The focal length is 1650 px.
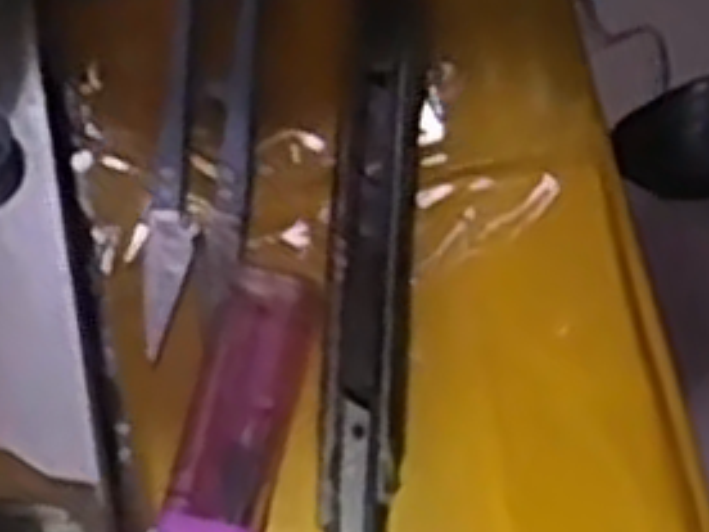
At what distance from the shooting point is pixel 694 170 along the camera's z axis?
56.6cm

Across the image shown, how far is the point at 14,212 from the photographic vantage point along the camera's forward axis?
0.392 m

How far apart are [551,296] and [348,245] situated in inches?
1.93

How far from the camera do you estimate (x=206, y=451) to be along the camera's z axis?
379mm

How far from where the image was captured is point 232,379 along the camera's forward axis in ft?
1.252

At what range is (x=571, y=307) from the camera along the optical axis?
38.6 centimetres

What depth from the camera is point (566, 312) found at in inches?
15.19

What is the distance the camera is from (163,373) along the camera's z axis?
39.5 centimetres

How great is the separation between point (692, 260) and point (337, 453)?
20.8 cm

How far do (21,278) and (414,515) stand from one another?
10.5 cm

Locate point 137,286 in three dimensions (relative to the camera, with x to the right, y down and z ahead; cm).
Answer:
(-5.0, 0.5, 39.7)

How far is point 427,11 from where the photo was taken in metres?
0.399

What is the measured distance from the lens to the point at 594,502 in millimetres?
377

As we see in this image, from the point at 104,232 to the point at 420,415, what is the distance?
0.284ft

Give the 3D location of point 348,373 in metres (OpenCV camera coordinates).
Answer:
(-0.001, 0.025, 0.380)

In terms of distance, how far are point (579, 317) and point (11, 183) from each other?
0.442 feet

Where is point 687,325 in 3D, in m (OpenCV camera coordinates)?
(0.108, 0.020, 0.530)

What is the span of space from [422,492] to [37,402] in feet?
0.291
